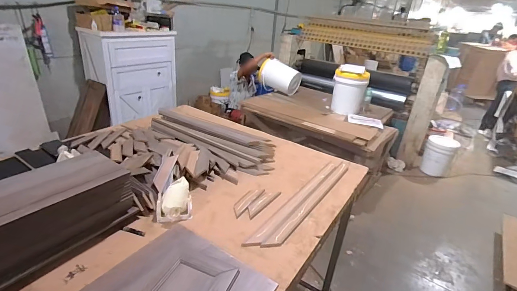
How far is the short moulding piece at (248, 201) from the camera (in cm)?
103.5
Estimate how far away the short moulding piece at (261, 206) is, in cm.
103.3
